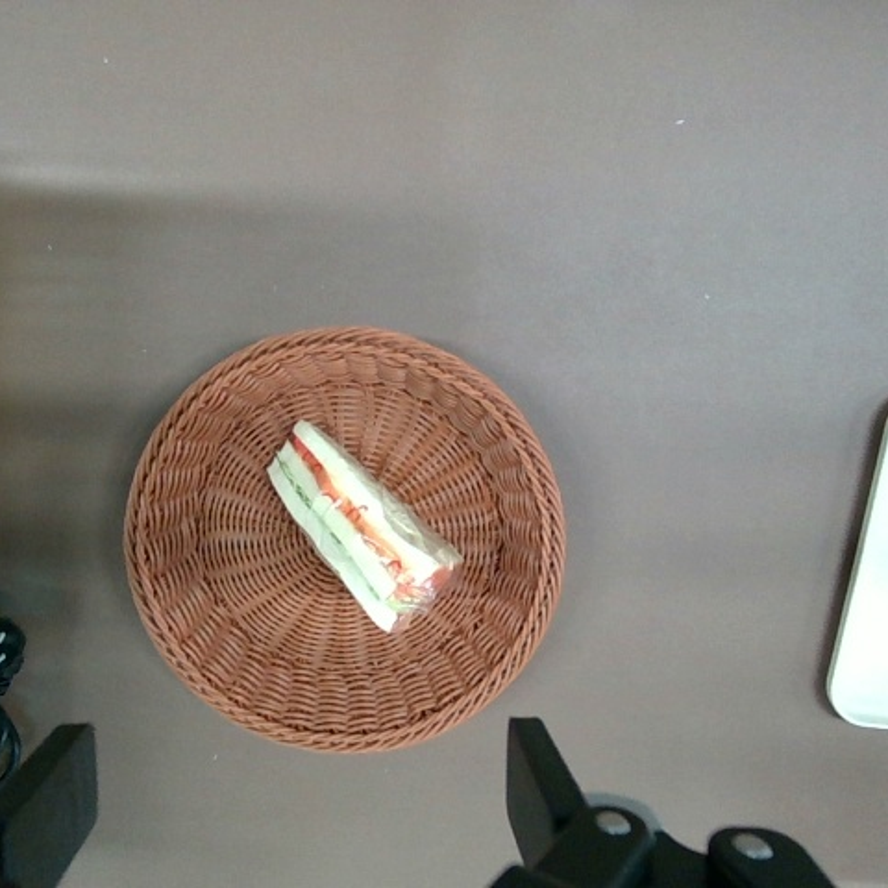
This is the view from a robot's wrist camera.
Which is the smaller object in reality, the basket at (176, 554) or the sandwich?

The sandwich.

In camera-relative terms, what left/right, up/down and forward/back movement carries the basket at (176, 554) to the position of the sandwich at (359, 528)?

0.134 m to the right, 0.026 m up, 0.074 m back.

